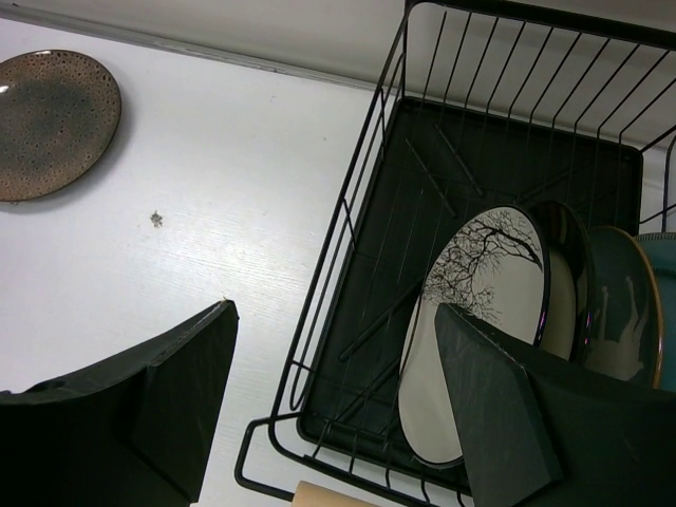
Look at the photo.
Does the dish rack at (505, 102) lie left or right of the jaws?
Right, as far as I can tell.
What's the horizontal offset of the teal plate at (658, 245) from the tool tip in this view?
It's 9.7 inches to the right.
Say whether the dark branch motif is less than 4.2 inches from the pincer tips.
no
